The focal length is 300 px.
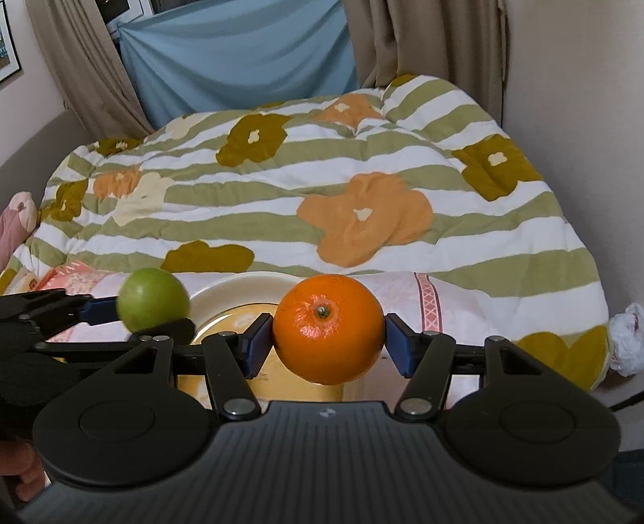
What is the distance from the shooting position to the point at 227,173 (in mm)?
794

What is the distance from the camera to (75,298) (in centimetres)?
14.9

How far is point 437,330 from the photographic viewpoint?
0.236 m

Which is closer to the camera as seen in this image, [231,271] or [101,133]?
[231,271]

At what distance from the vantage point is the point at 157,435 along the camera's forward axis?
0.139 feet

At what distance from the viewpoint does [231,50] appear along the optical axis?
3.660ft

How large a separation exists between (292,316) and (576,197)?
3.102 feet

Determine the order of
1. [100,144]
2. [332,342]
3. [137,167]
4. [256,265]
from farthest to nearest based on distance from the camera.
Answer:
[100,144] → [137,167] → [256,265] → [332,342]

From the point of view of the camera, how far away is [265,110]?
969 millimetres

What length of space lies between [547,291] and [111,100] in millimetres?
1801

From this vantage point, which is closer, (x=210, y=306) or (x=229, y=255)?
(x=210, y=306)

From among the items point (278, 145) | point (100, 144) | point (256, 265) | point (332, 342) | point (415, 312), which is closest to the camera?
point (332, 342)

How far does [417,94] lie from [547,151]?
0.488 meters

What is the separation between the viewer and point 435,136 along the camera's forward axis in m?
0.785

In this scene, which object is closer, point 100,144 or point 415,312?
point 415,312

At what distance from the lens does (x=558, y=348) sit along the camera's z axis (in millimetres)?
345

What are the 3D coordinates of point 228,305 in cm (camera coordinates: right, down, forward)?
(-9.5, 5.4, 27.8)

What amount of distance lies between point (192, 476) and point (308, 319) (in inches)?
3.50

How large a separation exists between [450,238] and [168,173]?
2.812 ft

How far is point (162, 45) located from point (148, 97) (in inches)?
12.10

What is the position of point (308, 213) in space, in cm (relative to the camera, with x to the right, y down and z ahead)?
(-3.8, -7.7, 63.3)

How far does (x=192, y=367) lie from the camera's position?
86mm

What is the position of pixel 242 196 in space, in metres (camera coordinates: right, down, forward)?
(-0.207, -0.130, 0.714)
